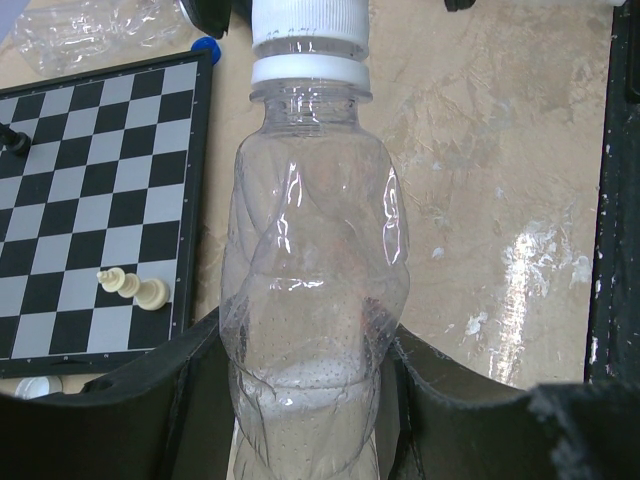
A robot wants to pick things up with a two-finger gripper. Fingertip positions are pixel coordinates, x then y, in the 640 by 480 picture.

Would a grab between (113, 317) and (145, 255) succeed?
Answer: Yes

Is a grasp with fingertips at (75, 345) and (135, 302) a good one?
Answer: No

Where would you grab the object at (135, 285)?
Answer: [[100, 307], [160, 267]]

